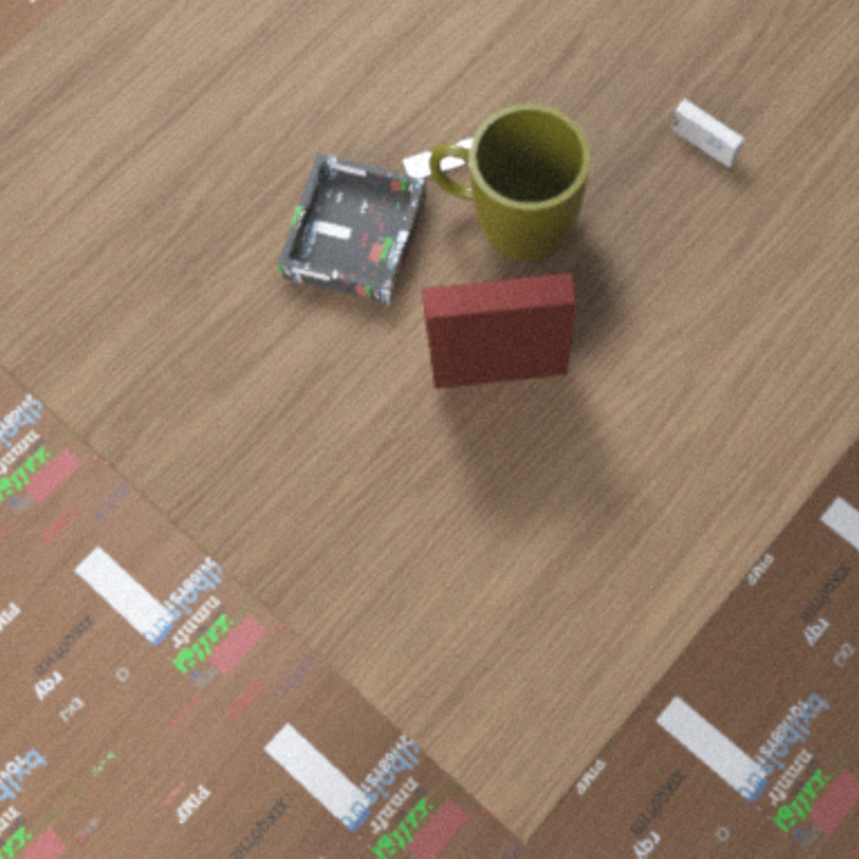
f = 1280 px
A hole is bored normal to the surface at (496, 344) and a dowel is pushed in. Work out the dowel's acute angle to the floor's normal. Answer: 90°
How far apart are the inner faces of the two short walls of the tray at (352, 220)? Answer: 8.0 cm
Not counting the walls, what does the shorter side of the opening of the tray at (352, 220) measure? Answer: 7.0 cm
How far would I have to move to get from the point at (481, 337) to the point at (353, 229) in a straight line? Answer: 16.7 cm
